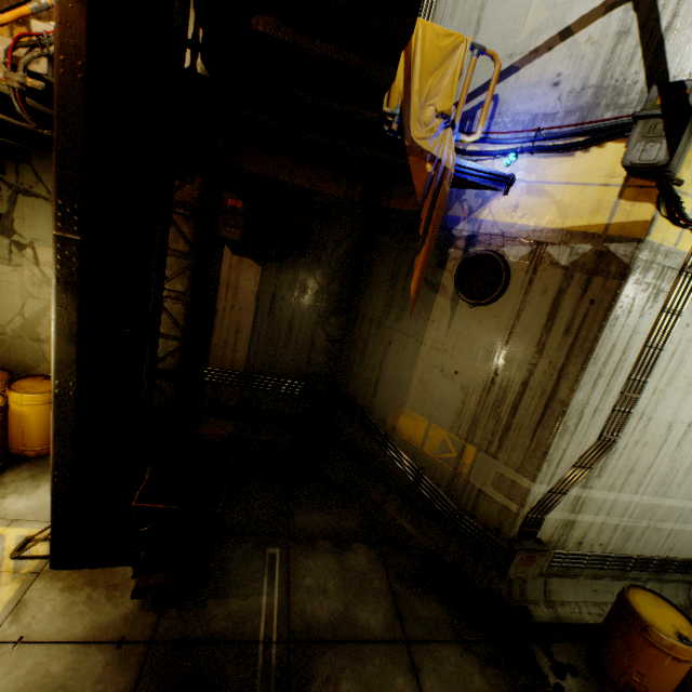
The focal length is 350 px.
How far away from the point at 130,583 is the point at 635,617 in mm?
6165

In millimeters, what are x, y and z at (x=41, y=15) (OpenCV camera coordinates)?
(-4519, -4904, 5137)

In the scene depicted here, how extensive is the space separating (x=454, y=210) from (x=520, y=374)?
8.97 ft

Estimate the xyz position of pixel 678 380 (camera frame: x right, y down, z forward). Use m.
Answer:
(4.43, 0.45, 4.61)

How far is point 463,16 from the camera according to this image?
5.31 meters

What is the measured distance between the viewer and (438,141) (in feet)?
15.3

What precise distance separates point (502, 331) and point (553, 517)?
2811 mm

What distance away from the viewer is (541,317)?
4668 millimetres

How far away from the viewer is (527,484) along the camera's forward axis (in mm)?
4852

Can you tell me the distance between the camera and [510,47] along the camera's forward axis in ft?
15.9

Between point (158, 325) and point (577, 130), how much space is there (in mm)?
5872

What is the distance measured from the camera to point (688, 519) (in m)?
5.52

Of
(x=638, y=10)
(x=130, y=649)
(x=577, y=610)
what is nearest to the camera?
(x=130, y=649)

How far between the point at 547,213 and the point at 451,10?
3.77 m

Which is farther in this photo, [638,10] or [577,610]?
[577,610]

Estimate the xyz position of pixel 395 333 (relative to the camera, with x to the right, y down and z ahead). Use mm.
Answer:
(906, -229, 6375)

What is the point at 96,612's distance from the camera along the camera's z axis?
390 cm

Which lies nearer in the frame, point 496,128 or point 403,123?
point 403,123

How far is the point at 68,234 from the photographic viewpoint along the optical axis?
10.4 ft

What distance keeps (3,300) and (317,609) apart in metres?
7.35

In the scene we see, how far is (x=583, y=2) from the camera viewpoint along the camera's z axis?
4.25 meters

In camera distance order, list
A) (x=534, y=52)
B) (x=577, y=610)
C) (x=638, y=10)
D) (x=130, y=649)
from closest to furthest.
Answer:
(x=130, y=649)
(x=638, y=10)
(x=534, y=52)
(x=577, y=610)

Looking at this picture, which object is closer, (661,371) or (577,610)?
(661,371)
